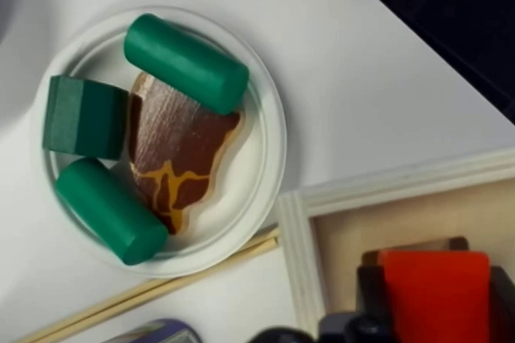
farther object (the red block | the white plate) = the white plate
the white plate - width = 5.8in
